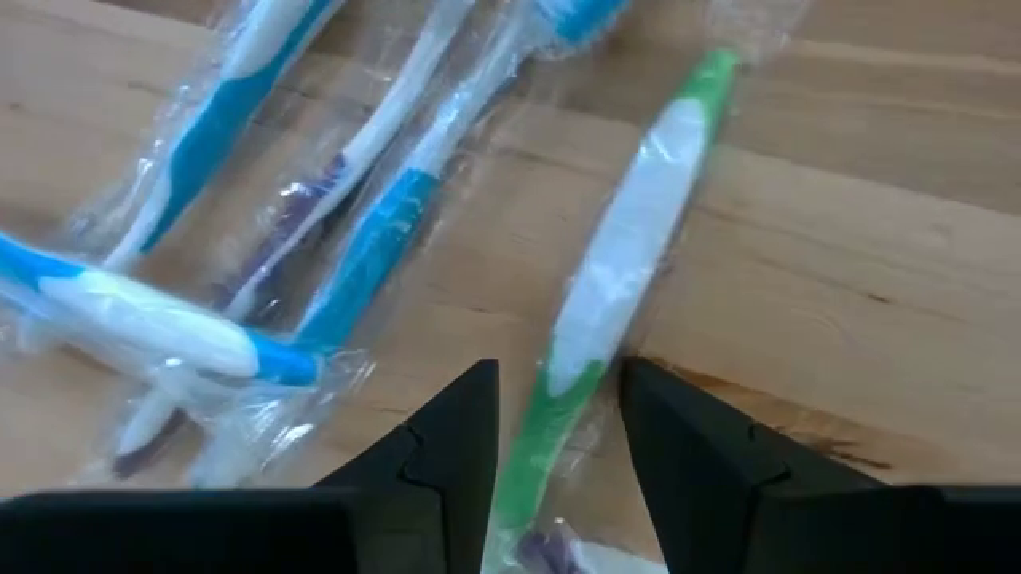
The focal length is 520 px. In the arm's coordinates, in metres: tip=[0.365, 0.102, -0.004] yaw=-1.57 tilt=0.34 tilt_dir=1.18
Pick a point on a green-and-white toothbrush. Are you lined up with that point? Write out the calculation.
Green-and-white toothbrush: pixel (632, 238)
Going straight down, the gripper lands at: (570, 374)
Offset right in the picture ≈ 0.011 m
Offset up in the picture ≈ 0.029 m
Picture right, in the arm's axes = (cos(yaw), sin(yaw)) = (cos(-1.57), sin(-1.57)) = (0.001, -1.000)
Picture up, in the arm's axes = (-sin(yaw), cos(yaw)) = (1.000, 0.001)
Move = offset right × picture right + offset up × picture up = 0.011 × (0.001, -1.000) + 0.029 × (1.000, 0.001) = (0.029, -0.011) m
Goal = tip + move = (0.365, 0.102) + (0.029, -0.011) = (0.394, 0.091) m
Distance to move = √(0.029² + (-0.011)²) = 0.031 m
Lined up (within 0.02 m)? 0.031 ≥ 0.02, so no
